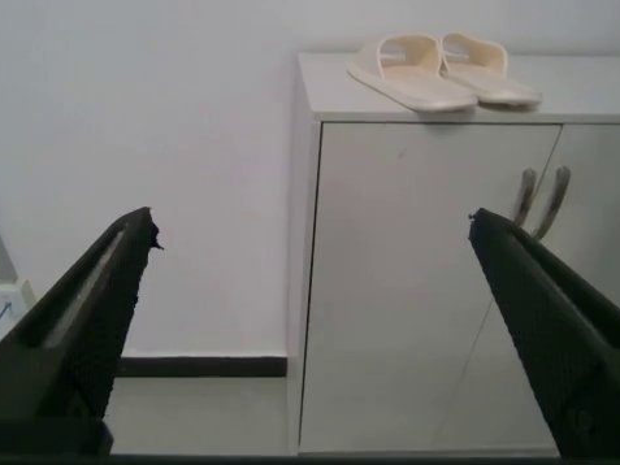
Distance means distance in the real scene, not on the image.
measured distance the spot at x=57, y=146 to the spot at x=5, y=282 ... 11 inches.
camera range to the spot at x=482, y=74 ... 17 inches.
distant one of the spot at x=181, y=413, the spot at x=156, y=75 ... The spot at x=181, y=413.
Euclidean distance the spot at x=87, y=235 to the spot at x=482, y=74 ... 24 inches.
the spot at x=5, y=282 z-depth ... 27 inches.
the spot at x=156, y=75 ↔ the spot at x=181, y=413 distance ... 25 inches.
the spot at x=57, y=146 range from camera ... 23 inches.
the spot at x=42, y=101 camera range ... 22 inches.
